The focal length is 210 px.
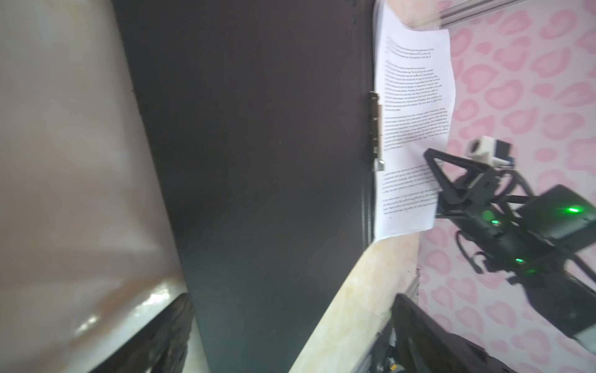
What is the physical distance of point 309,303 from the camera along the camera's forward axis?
0.660 ft

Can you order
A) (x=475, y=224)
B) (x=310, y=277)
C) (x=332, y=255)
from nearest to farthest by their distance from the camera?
(x=310, y=277)
(x=332, y=255)
(x=475, y=224)

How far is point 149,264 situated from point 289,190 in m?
0.093

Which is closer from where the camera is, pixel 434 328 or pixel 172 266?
pixel 434 328

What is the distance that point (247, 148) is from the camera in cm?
12.3

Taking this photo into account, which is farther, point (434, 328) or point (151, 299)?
point (151, 299)

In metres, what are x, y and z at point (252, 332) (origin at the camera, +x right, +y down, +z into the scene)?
(-0.027, 0.094, 0.144)

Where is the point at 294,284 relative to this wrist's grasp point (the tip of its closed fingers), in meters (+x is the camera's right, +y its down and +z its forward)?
(0.003, 0.026, 0.079)

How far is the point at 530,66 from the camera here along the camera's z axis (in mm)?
532

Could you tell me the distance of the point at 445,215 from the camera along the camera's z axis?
33.2 centimetres

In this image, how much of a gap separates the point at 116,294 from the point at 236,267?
5.6cm

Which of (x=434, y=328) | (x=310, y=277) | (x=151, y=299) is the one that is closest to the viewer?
(x=434, y=328)

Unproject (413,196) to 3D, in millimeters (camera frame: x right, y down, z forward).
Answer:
(198, 17, 338)

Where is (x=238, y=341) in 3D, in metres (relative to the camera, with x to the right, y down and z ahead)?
(-0.035, 0.095, 0.137)

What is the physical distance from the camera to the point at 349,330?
0.959 ft

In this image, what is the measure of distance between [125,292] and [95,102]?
76mm

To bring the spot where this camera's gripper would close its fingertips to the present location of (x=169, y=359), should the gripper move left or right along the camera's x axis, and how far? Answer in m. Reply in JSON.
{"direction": "left", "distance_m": 0.046}

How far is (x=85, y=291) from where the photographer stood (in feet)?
0.277

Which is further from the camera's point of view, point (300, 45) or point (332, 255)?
point (332, 255)

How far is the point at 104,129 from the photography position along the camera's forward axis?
0.084 m

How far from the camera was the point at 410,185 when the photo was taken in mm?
334

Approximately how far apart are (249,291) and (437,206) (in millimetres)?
342

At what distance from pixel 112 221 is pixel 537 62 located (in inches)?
34.40

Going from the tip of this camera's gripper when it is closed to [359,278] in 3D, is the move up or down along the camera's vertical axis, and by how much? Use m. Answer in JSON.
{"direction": "down", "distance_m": 0.075}

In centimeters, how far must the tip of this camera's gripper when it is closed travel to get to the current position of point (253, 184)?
6.7

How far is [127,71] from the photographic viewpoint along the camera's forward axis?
8.6 cm

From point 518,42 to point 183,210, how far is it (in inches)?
33.87
